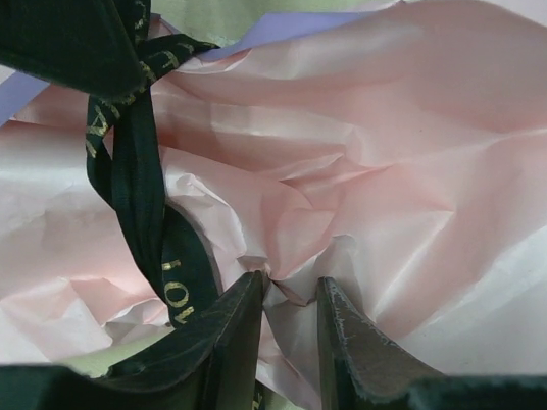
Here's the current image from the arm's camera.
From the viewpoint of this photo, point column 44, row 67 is 11.4 cm away.
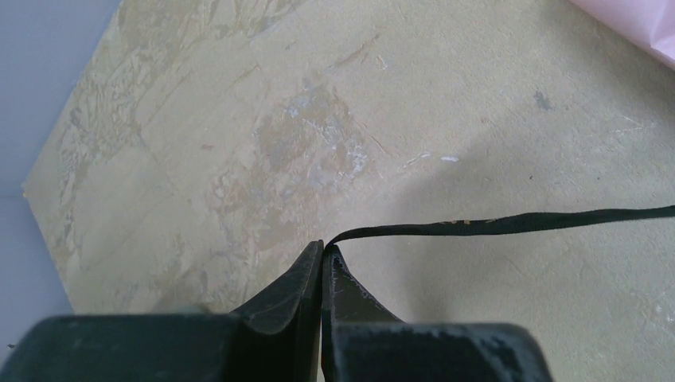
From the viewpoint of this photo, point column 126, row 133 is 33.4 cm away.
